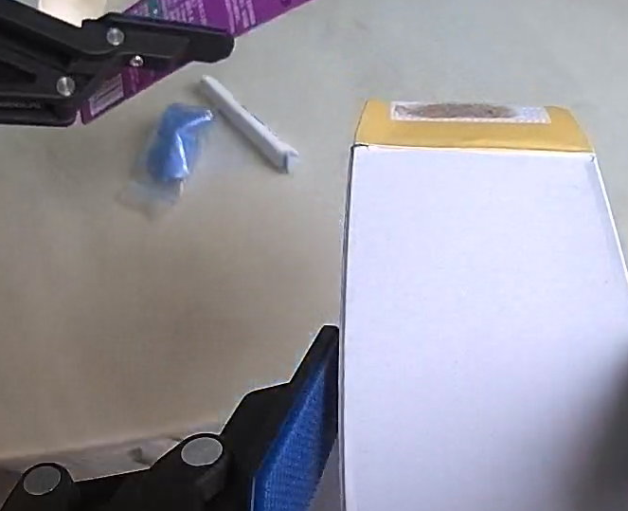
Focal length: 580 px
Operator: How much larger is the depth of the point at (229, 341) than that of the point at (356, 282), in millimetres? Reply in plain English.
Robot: That's about 179 mm.
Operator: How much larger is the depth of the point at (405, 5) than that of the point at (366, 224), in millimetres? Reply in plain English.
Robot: That's about 236 mm.
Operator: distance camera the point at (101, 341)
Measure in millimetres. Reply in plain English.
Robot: Its depth is about 338 mm.
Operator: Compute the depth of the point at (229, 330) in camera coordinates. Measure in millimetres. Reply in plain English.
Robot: It's 300 mm away.
